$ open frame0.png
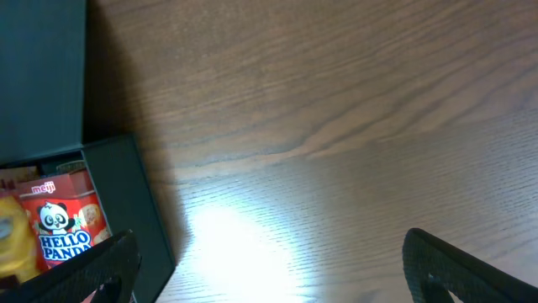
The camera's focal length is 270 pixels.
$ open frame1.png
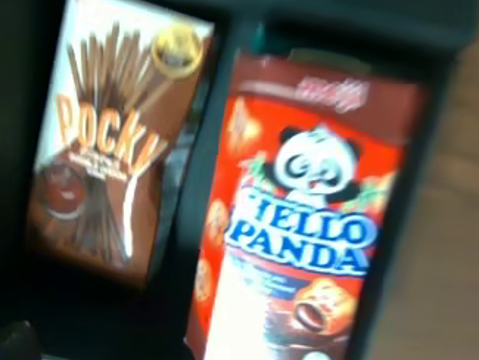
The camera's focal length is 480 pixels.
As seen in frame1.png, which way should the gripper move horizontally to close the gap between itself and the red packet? right
